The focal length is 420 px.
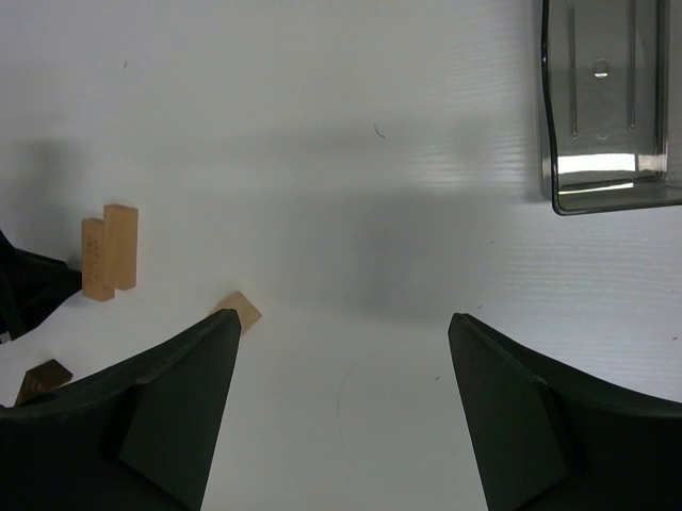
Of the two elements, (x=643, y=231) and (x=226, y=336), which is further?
(x=643, y=231)

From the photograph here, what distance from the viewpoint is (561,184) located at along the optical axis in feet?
0.885

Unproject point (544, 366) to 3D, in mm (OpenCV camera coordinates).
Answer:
(43, 23, 92)

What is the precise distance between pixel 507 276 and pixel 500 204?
50 millimetres

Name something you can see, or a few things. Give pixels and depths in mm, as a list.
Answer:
- glossy dark bin [607,106]: 254 mm

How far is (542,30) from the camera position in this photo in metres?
0.253

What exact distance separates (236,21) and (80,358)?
1.187ft

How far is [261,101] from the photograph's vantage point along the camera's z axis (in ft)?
1.037

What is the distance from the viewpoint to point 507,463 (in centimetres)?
9.5

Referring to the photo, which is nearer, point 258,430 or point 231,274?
point 231,274

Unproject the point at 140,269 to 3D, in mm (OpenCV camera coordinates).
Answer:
(-191, 8, 382)

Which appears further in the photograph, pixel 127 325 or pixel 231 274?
pixel 127 325

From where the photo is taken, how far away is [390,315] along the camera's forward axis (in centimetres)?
32.4

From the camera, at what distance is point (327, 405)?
358 mm

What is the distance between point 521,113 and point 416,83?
0.236ft

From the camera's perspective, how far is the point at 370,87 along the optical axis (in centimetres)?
29.2

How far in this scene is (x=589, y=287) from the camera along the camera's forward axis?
280 mm

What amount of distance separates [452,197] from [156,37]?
0.866 ft
